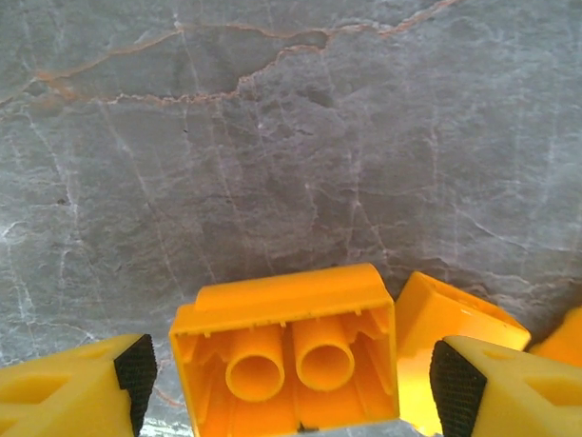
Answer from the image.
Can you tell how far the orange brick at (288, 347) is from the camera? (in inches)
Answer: 3.5 in.
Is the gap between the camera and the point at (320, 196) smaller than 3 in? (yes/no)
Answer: No.
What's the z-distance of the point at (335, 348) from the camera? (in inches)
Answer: 3.4 in.
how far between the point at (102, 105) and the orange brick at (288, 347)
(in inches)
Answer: 3.0 in.
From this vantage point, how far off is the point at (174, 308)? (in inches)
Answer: 4.4 in.
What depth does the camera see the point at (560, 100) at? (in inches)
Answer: 3.9 in.
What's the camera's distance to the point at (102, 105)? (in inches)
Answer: 3.8 in.
